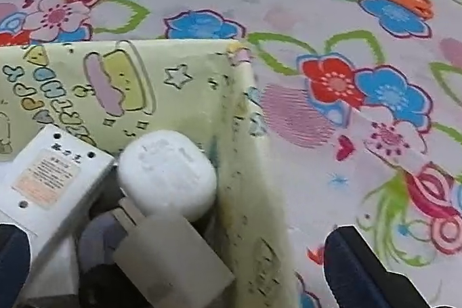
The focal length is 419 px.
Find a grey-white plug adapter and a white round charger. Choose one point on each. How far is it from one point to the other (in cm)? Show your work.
Grey-white plug adapter: pixel (179, 260), depth ≈ 16.8 cm
White round charger: pixel (169, 172), depth ≈ 20.7 cm
Offset across the image ≈ 3.3 cm
Depth offset = 20.7 - 16.8 = 3.9 cm
Total distance = sqrt(offset across the image^2 + depth offset^2) = sqrt(3.3^2 + 3.9^2) = 5.1 cm
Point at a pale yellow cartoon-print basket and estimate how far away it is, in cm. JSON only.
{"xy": [266, 196], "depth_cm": 14.3}
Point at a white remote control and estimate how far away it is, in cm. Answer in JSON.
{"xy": [37, 189], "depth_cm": 19.5}
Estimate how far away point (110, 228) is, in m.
0.209
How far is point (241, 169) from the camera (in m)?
0.172
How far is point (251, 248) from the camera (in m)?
0.150
